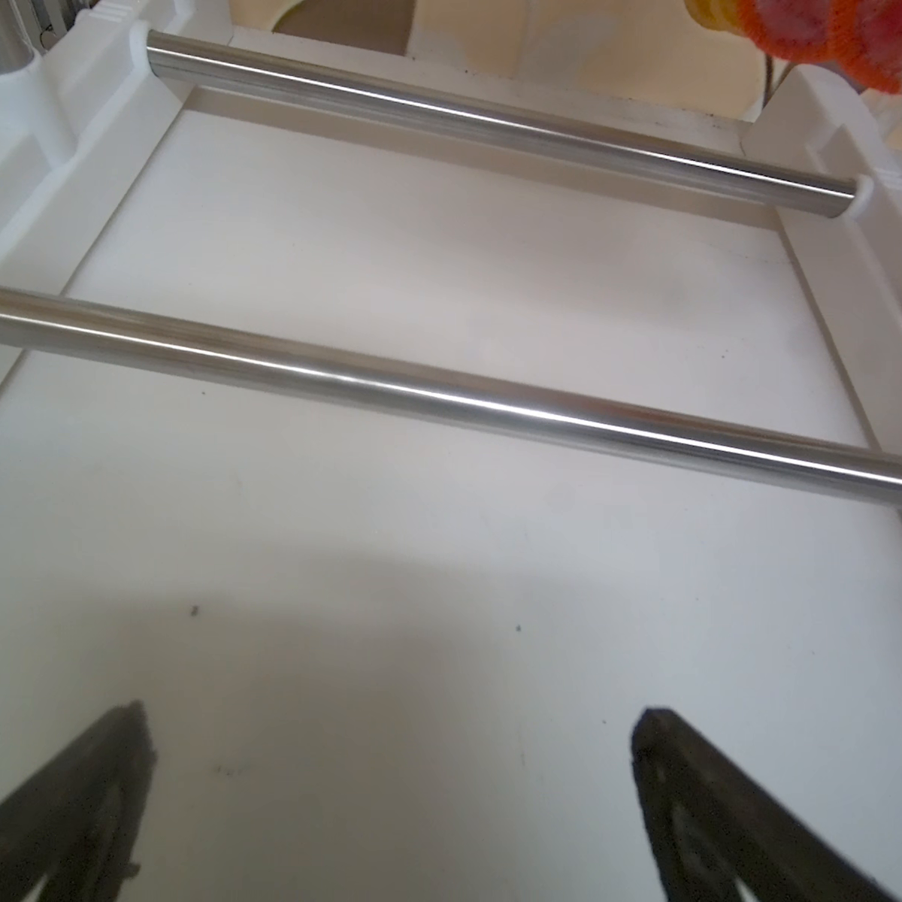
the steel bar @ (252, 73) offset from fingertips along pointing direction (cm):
20.5
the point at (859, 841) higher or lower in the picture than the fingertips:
lower
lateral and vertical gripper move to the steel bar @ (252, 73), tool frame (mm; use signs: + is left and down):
+62, -126
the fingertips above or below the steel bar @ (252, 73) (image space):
below
